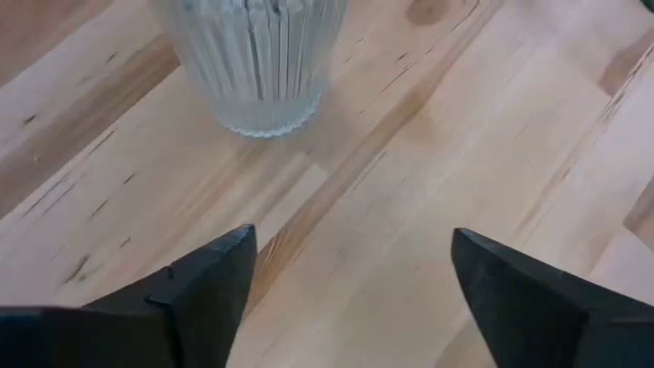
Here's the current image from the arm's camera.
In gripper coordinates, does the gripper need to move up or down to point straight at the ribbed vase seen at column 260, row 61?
up

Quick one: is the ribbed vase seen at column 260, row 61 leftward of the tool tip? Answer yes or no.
yes

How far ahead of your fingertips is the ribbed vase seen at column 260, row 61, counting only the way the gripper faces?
approximately 1.9 cm

